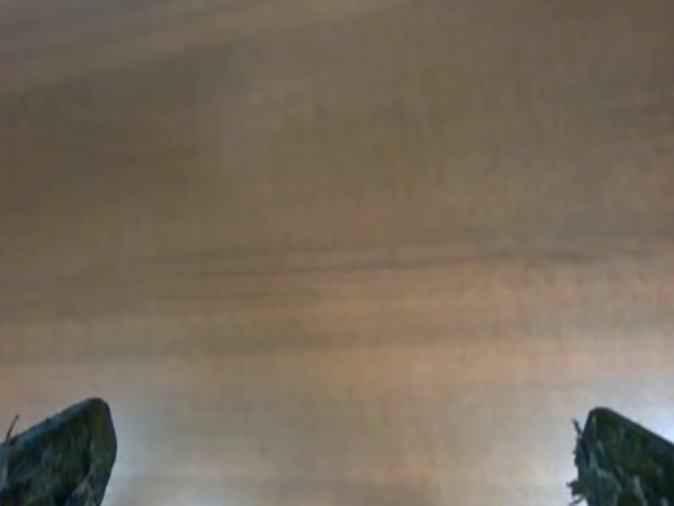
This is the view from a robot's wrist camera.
Prompt: The spot at pixel (101, 445) is how far from the camera?
Response: 9.2 cm.

Prompt: The spot at pixel (521, 212) is how far from the camera?
Response: 42.9 cm.

Prompt: The spot at pixel (592, 231) is how far from the camera?
Response: 41.3 cm.

Prompt: The spot at pixel (493, 242) is how far from the camera?
Response: 43.3 cm.

Prompt: The spot at pixel (176, 231) is how far from the camera?
Response: 51.4 cm.

